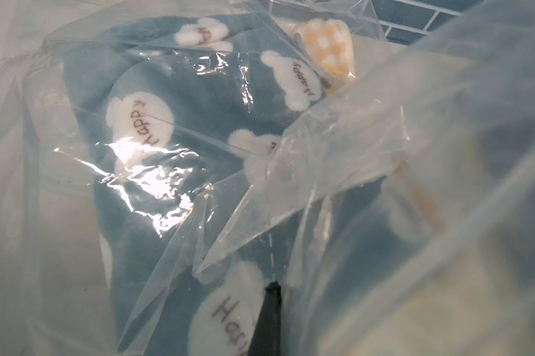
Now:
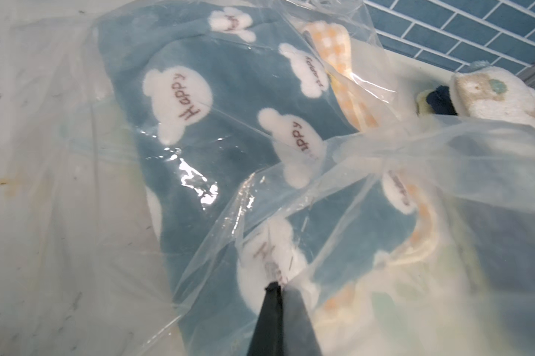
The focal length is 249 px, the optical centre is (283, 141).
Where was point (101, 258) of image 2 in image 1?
[53, 310]
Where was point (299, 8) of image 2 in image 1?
[301, 10]
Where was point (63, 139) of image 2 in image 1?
[31, 174]
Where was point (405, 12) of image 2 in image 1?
[426, 0]
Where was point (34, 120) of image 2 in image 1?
[5, 155]
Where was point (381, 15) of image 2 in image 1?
[397, 6]
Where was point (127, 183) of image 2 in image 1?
[91, 221]
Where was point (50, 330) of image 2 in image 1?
out of view
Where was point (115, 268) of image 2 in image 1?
[67, 321]
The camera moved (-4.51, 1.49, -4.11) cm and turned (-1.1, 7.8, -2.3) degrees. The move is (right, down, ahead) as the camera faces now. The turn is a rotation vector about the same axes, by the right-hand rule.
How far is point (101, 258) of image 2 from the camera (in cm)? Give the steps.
Same point in image 1: (53, 310)
Lens distortion: small, but non-square pixels can throw off triangulation
Depth ≈ 19.0 cm
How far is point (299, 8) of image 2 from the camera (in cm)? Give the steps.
Same point in image 1: (301, 10)
Lens distortion: small, but non-square pixels can throw off triangulation
Depth ≈ 42.3 cm
